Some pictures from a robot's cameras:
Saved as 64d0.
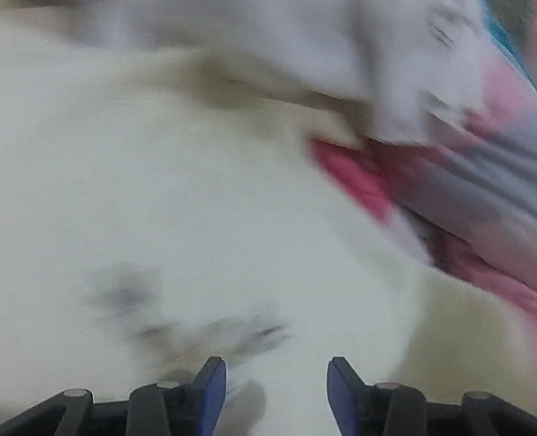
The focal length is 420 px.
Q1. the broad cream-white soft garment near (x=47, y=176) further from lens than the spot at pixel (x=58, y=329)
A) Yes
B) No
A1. A) Yes

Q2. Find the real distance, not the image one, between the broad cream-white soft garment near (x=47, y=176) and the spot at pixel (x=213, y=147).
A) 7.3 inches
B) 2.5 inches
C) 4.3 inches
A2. C) 4.3 inches

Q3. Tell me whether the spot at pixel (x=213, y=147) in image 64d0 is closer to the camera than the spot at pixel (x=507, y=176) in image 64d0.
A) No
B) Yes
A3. B) Yes

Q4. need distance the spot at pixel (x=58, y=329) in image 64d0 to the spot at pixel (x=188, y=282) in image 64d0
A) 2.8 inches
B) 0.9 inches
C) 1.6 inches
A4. A) 2.8 inches

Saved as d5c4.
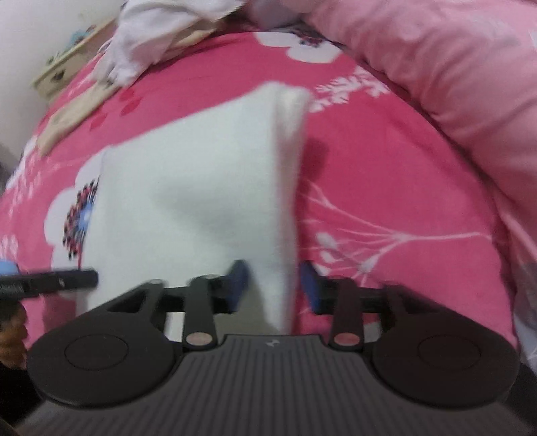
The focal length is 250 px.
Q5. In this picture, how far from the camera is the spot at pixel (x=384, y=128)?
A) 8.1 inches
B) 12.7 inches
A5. A) 8.1 inches

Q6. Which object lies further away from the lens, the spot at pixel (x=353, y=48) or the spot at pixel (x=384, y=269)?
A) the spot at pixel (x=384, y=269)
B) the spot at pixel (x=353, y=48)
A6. B) the spot at pixel (x=353, y=48)

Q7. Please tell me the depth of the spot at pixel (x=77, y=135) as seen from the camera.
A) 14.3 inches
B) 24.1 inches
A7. A) 14.3 inches

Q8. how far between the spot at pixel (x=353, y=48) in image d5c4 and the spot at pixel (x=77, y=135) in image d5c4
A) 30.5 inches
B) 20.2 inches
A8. B) 20.2 inches

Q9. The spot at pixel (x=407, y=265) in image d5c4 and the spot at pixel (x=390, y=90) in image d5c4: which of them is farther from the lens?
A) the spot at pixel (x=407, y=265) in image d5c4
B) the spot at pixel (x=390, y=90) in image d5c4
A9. B) the spot at pixel (x=390, y=90) in image d5c4

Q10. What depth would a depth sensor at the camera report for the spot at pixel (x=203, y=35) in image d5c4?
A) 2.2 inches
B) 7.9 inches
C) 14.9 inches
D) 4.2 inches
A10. C) 14.9 inches

